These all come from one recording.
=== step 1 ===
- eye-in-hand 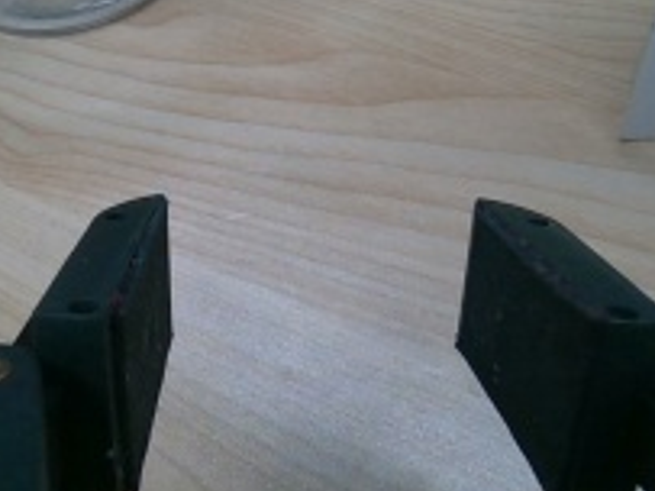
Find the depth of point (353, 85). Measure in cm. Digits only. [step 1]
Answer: 19.6
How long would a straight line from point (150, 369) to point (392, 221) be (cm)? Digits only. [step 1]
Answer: 9.0
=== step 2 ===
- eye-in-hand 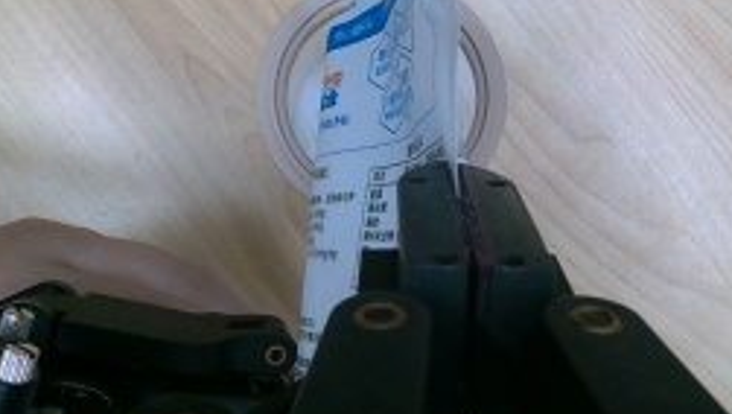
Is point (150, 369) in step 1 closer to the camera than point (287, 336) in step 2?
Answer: yes
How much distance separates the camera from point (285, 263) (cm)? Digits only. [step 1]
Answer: 15.9
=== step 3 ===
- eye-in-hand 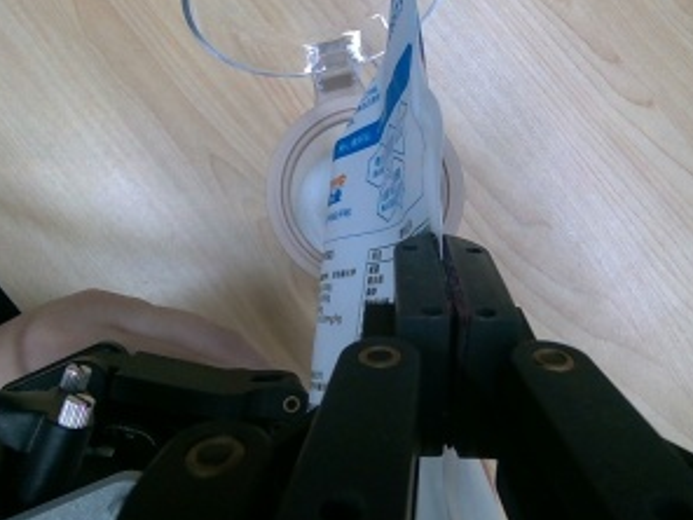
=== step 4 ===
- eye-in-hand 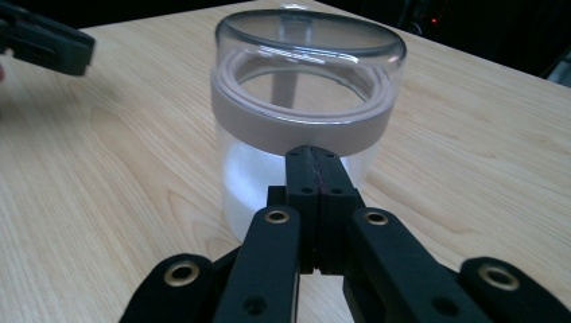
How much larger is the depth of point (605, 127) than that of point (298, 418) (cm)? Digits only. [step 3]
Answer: 13.1
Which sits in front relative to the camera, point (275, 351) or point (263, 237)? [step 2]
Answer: point (275, 351)
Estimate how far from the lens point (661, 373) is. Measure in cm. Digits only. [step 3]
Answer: 28.6
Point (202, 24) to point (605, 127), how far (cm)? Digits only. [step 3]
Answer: 24.3
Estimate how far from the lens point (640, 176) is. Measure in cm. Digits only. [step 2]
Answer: 28.9
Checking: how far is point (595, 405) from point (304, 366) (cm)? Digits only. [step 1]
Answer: 7.5
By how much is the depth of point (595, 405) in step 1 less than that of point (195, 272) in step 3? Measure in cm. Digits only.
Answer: 22.4
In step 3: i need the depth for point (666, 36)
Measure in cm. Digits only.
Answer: 28.7
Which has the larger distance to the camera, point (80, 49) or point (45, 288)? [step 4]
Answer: point (80, 49)
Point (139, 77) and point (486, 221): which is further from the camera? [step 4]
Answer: point (139, 77)
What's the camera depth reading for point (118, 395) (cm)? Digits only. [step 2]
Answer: 14.5
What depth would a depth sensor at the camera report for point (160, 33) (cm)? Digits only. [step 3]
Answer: 30.2
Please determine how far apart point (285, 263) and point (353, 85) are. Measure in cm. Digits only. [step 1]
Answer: 6.4
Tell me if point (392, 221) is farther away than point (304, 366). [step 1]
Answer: yes
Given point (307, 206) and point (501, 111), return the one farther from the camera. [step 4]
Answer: point (501, 111)
